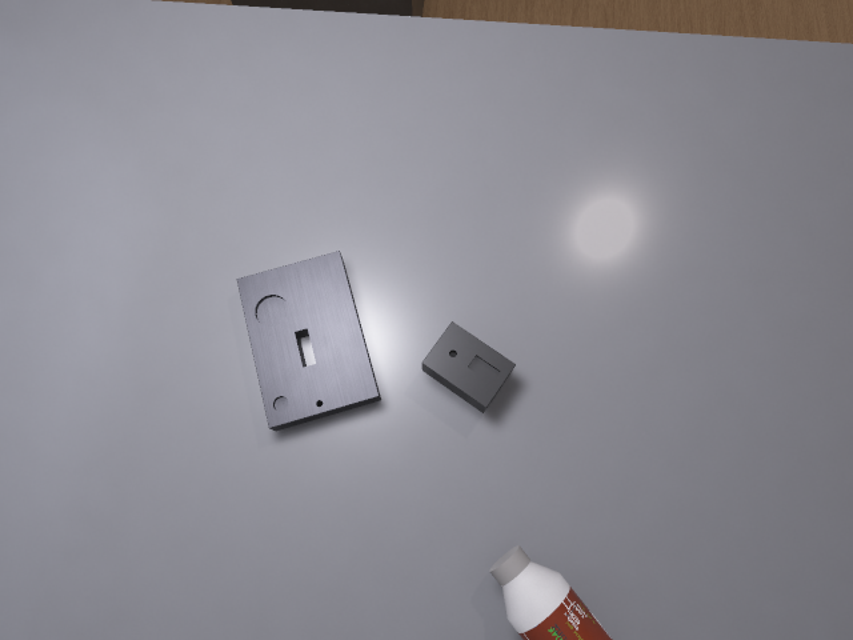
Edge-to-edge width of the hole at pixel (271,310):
3 cm
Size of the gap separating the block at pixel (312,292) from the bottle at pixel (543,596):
16 cm
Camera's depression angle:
74 deg
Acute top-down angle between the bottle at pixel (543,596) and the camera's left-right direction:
51 deg
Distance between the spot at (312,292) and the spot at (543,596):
30 cm
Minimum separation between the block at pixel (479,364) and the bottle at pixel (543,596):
11 cm
